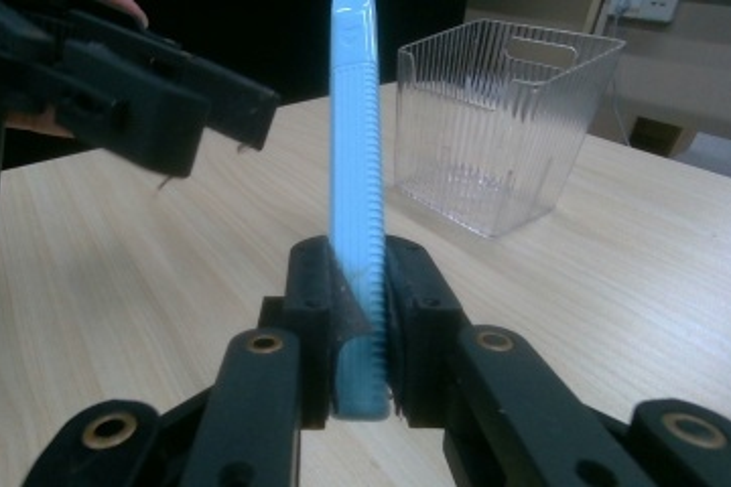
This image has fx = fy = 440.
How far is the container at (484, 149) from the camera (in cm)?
28.9
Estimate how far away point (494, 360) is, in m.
0.06
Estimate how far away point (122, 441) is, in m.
0.05
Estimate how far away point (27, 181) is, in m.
0.37
